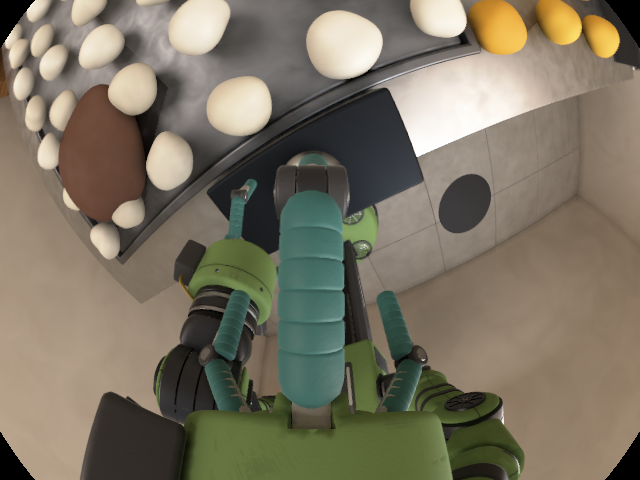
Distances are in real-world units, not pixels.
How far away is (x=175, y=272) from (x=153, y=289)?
2.243 feet

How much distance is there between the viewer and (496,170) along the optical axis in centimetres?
119.4

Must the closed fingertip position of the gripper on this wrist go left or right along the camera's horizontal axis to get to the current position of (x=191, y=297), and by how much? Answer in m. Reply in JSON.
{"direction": "left", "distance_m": 0.112}

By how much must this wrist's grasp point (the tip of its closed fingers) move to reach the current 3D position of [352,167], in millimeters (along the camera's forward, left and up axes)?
(217, -57, 132)

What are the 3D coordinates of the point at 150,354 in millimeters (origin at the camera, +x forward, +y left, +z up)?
(1018, 1086, -734)

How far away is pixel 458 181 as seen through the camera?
73.3cm

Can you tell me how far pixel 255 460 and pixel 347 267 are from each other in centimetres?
106.2

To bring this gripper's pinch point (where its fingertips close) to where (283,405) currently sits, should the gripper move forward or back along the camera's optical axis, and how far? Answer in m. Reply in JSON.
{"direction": "back", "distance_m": 0.095}

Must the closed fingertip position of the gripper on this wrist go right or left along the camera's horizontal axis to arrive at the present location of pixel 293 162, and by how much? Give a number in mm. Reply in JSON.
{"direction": "left", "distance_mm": 35}

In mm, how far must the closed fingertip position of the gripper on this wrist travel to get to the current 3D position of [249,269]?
81

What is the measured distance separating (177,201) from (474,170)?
1607 mm

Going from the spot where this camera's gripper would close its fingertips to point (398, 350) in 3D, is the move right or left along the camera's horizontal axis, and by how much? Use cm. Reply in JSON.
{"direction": "right", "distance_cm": 4.7}

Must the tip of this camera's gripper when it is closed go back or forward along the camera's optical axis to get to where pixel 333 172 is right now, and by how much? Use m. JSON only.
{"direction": "back", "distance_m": 0.084}

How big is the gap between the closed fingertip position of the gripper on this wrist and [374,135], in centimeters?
27.2

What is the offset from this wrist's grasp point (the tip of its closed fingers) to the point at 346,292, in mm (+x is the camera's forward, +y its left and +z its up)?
(821, -119, -214)

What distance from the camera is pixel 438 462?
2.7cm

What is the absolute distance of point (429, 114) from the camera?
367 mm

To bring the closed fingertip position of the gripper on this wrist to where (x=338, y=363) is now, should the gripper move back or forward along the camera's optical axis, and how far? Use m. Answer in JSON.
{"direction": "back", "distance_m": 0.094}

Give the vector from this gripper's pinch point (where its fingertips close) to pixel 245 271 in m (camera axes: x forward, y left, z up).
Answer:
(0.051, 0.060, -0.013)

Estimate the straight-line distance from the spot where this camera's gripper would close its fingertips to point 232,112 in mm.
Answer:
271
